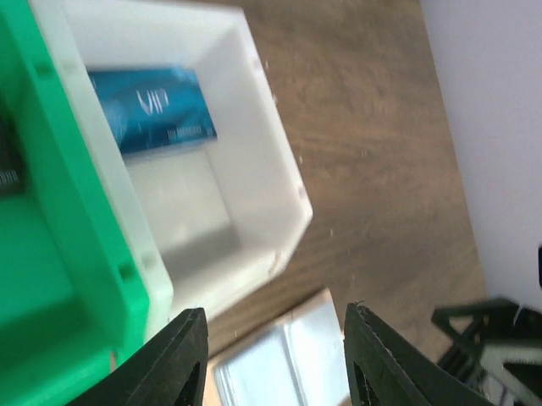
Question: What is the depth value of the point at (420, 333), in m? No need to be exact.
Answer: approximately 0.45m

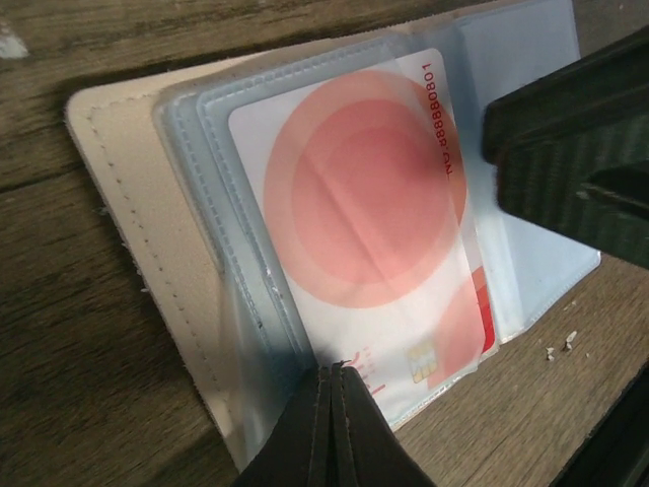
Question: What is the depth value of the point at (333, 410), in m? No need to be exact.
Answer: approximately 0.07m

